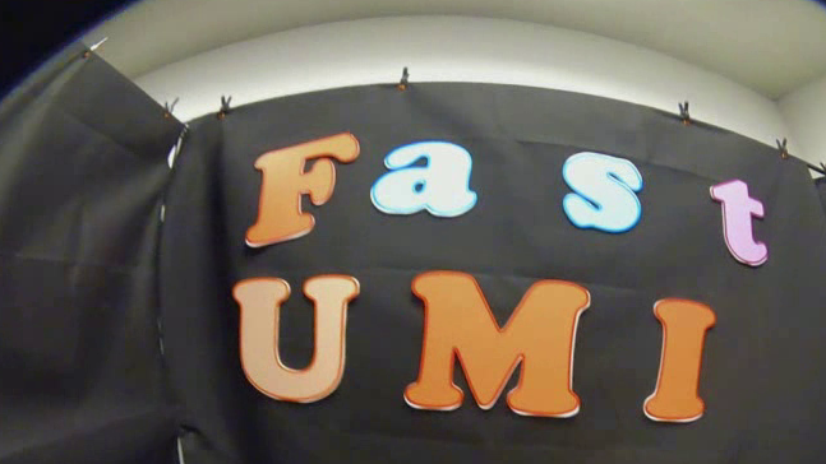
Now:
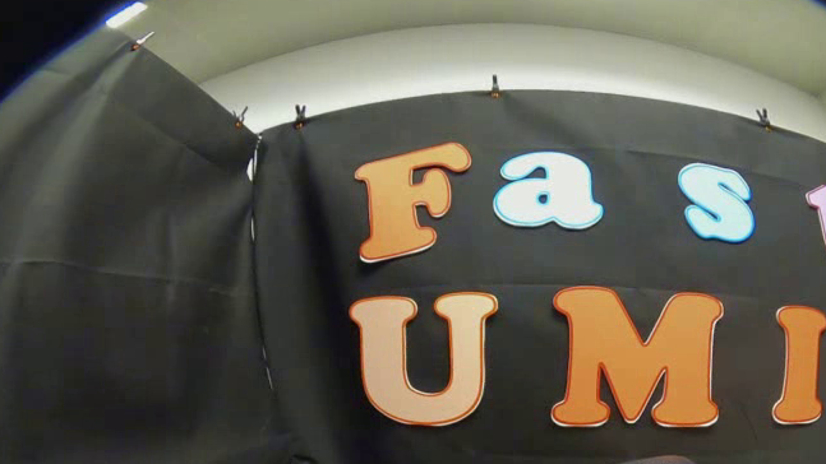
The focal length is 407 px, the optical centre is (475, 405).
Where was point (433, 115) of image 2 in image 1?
[339, 106]
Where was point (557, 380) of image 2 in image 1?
[412, 363]
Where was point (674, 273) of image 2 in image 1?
[544, 262]
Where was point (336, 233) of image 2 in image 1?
[231, 218]
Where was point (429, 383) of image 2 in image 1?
[296, 361]
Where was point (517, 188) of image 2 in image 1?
[397, 176]
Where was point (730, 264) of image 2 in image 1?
[608, 254]
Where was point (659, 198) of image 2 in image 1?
[539, 187]
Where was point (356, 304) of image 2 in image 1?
[239, 284]
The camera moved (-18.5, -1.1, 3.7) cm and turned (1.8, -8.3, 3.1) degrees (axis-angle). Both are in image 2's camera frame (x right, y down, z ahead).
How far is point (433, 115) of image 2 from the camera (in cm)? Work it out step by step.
Match in image 1: (339, 106)
Lens distortion: too large to triangulate
Depth ≈ 77.2 cm
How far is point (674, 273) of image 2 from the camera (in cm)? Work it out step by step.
Match in image 1: (544, 262)
Lens distortion: too large to triangulate
Depth ≈ 75.7 cm
